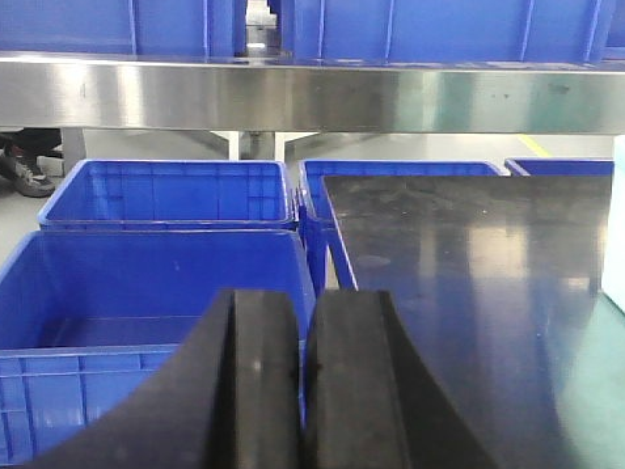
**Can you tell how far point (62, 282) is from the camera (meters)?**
Point (62, 282) sits about 1.00 m away.

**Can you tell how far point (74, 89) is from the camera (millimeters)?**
I'd estimate 537 mm.

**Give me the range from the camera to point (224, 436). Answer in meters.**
That's 0.08 m.

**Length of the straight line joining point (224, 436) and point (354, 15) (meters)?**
I'd say 0.57 m.

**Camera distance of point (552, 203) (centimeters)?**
Roughly 59 cm from the viewpoint.

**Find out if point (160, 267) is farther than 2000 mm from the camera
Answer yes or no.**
no

